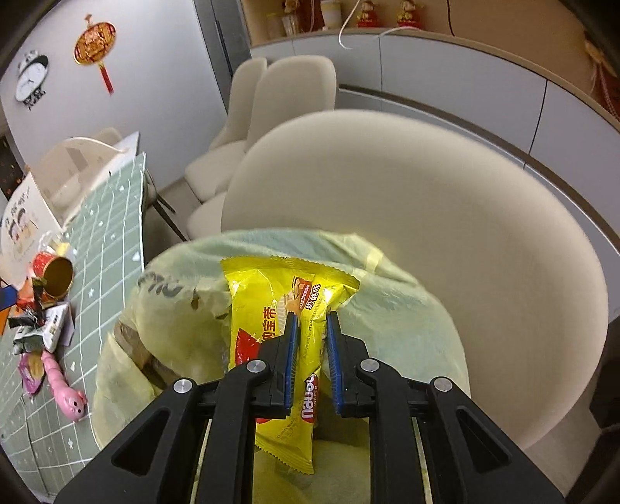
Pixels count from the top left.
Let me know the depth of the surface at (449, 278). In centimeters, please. About 13cm.
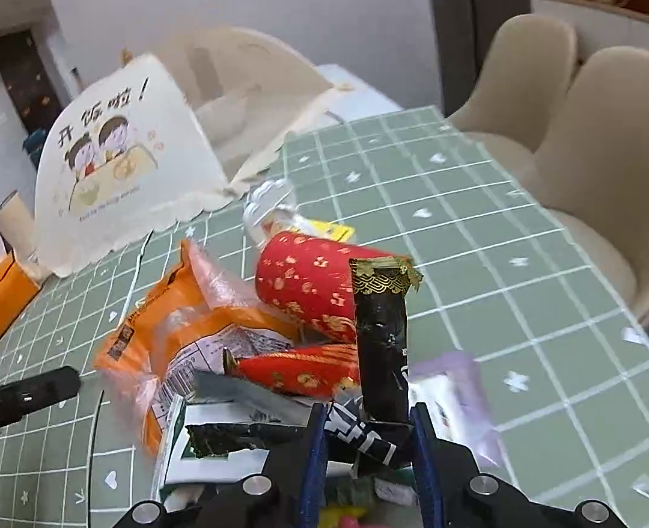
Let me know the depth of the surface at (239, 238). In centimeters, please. About 39cm.
